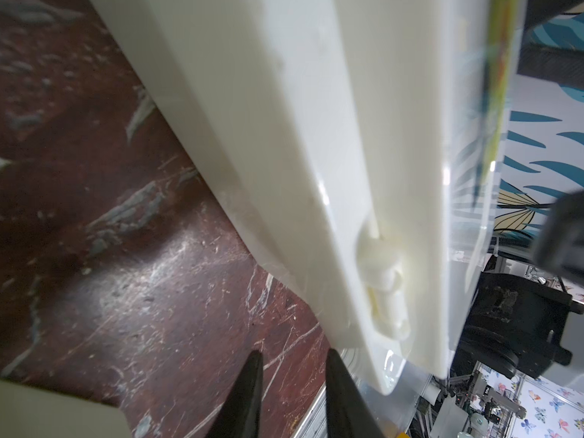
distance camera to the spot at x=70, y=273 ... 3.8 inches.
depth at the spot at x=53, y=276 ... 3.6 inches.
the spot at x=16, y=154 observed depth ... 3.1 inches.
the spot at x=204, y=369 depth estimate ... 6.0 inches.
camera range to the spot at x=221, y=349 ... 6.2 inches.
